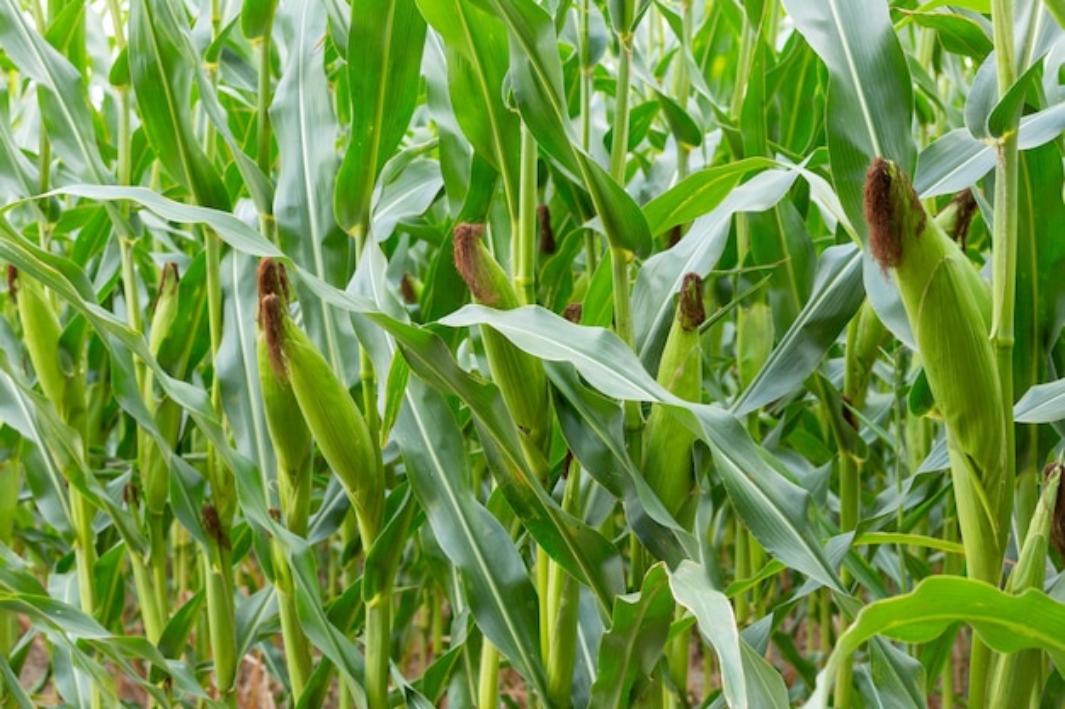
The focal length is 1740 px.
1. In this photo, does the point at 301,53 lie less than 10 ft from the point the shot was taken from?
yes
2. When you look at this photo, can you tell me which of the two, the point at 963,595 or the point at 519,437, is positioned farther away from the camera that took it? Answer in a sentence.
In this photo, of the point at 963,595 and the point at 519,437, the more distant one is the point at 519,437.
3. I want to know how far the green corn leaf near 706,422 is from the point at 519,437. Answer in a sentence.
The vector from the green corn leaf near 706,422 to the point at 519,437 has a length of 0.6 ft.
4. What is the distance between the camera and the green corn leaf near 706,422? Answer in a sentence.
The photo places the green corn leaf near 706,422 at a depth of 4.8 ft.
